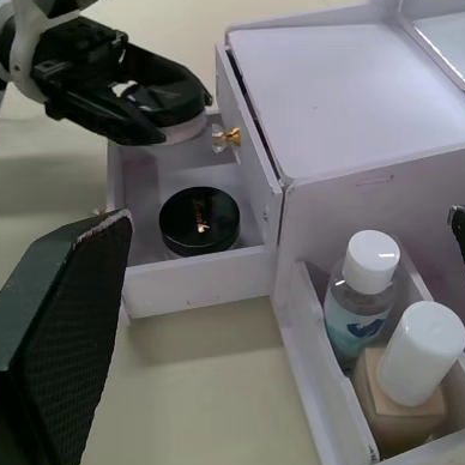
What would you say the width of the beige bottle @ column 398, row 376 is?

I'd put it at 3.7 centimeters.

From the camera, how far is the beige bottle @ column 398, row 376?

I'd say 19.0 centimeters.

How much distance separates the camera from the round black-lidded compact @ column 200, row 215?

30.9 centimeters.

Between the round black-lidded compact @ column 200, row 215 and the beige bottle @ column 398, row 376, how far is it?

Somewhere around 16.2 centimeters.

